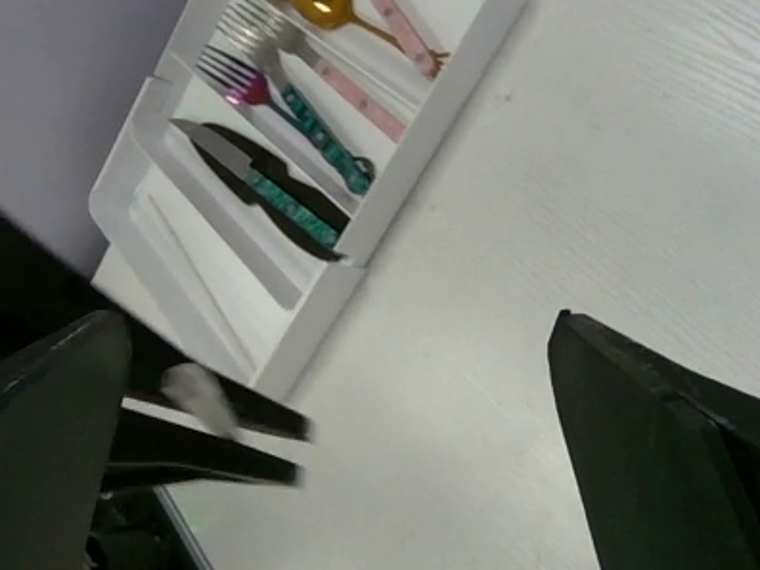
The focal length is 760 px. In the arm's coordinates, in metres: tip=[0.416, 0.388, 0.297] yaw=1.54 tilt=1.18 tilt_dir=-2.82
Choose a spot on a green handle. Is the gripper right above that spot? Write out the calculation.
Green handle: pixel (257, 182)
Where the gripper would land: (722, 350)
Offset right in the image ≈ -0.309 m
Offset up in the image ≈ 0.132 m
Image right, in the arm's axes = (cos(yaw), sin(yaw)) = (cos(1.54), sin(1.54)) = (0.031, 1.000)
Image up, in the arm's axes = (-sin(yaw), cos(yaw)) = (-1.000, 0.031)
Move = offset right × image right + offset up × image up = -0.309 × (0.031, 1.000) + 0.132 × (-1.000, 0.031) = (-0.142, -0.305) m
Target = tip + move = (0.416, 0.388) + (-0.142, -0.305) = (0.274, 0.083) m
Length of the move = √((-0.142)² + (-0.305)²) = 0.336 m
Lined up (within 0.02 m)? 0.336 ≥ 0.02, so no
